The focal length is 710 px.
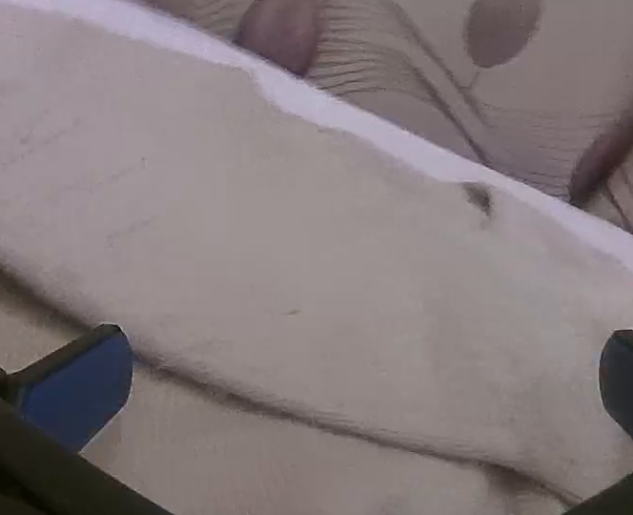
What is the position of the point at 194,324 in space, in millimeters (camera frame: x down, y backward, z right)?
(21, -214, -37)

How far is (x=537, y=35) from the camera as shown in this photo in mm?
462

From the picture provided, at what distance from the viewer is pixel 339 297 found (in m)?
0.265

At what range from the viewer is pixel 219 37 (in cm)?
43.3

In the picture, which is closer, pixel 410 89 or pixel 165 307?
pixel 165 307

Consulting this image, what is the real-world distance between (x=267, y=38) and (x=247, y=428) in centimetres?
30.8

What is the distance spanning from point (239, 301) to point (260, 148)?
0.369 ft

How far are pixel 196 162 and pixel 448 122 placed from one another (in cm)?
25.9

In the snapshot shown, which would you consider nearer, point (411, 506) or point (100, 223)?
point (411, 506)

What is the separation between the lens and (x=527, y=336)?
1.004ft

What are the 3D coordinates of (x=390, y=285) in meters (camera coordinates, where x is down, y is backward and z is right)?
(0.012, -0.288, 0.030)

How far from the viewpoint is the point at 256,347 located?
22.1cm

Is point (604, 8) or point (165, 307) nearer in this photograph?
point (165, 307)

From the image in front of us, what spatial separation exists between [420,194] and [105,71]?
0.579ft

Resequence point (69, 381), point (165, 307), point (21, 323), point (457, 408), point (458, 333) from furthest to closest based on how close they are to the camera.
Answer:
point (458, 333) > point (457, 408) > point (165, 307) > point (21, 323) > point (69, 381)

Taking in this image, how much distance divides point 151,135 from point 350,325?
0.113 metres

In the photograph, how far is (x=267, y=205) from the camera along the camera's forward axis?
0.953 feet

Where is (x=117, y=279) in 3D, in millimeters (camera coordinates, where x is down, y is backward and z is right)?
(8, -213, -61)

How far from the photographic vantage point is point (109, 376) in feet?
0.425

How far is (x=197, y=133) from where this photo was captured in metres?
0.305

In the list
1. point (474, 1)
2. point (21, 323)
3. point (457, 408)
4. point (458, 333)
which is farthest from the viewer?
point (474, 1)

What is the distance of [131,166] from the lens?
26.1 centimetres

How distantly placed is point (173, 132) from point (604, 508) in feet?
0.847
